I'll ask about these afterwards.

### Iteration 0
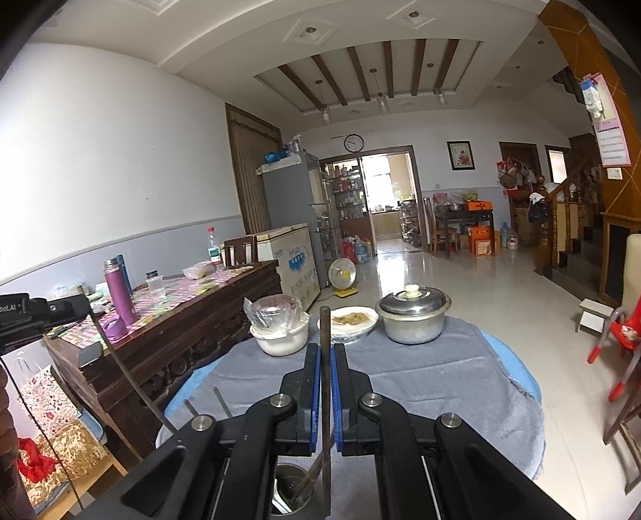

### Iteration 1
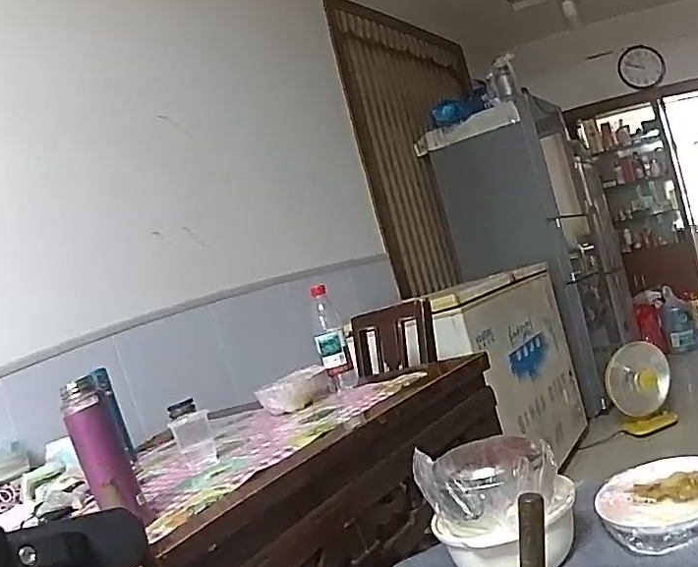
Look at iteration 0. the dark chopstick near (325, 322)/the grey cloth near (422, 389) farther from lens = The grey cloth
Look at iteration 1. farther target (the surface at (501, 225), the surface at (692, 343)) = The surface at (692, 343)
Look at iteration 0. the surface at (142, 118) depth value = 1.44 meters
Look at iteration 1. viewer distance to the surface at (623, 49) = 4.32 meters
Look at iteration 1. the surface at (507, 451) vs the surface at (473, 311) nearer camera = The surface at (507, 451)
